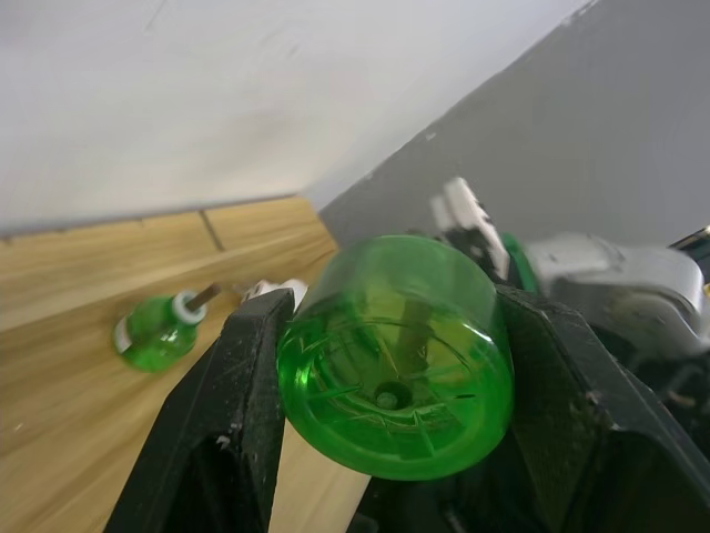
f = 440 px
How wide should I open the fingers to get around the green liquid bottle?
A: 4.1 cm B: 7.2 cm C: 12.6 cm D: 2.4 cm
A
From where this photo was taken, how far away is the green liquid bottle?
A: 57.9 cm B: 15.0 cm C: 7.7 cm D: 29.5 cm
C
